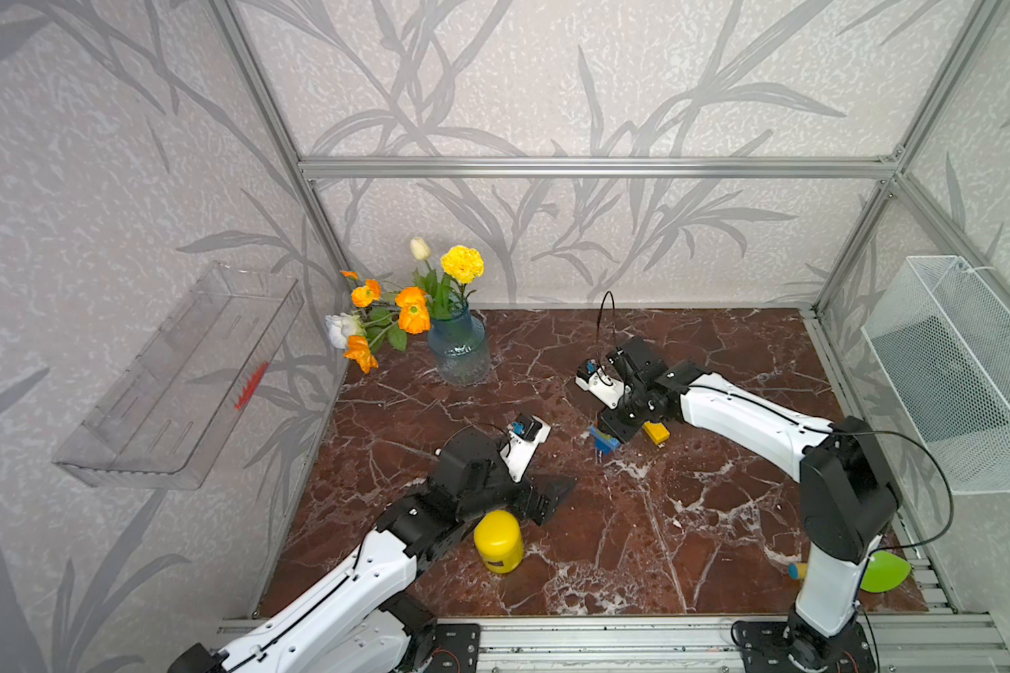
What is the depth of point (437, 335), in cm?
99.5
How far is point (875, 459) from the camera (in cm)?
50.4
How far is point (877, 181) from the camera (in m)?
0.995
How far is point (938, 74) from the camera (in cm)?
84.3
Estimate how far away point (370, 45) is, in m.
0.812
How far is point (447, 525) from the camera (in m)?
0.580
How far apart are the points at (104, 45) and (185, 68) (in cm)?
13.3
